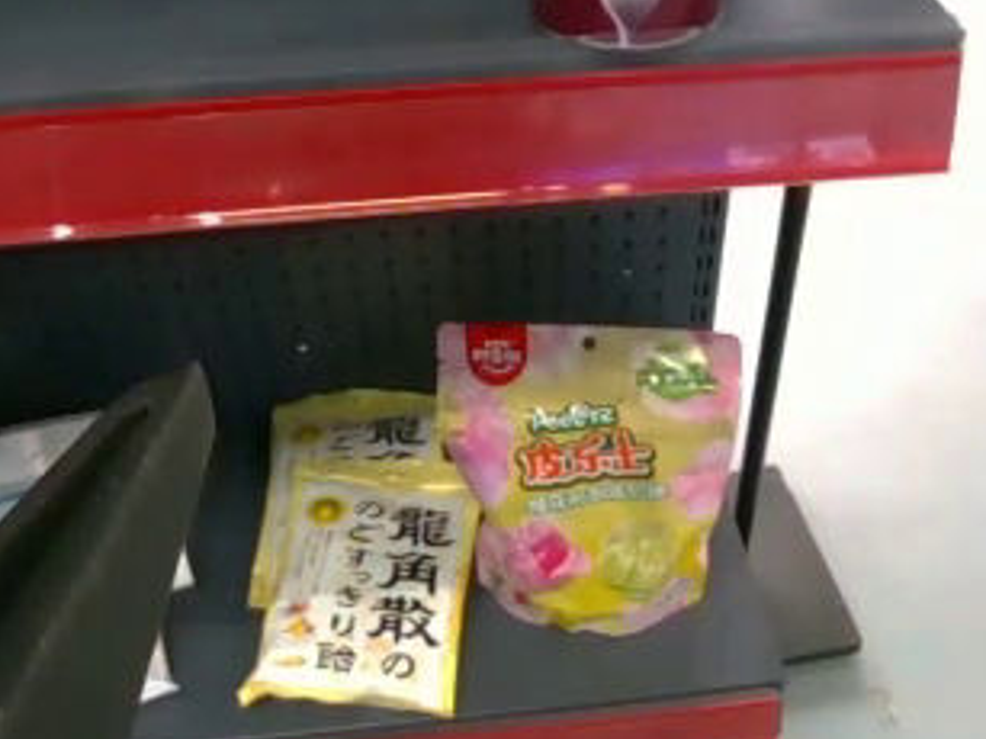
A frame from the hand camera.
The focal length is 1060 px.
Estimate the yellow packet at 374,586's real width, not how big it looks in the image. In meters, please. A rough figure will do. About 0.12 m.
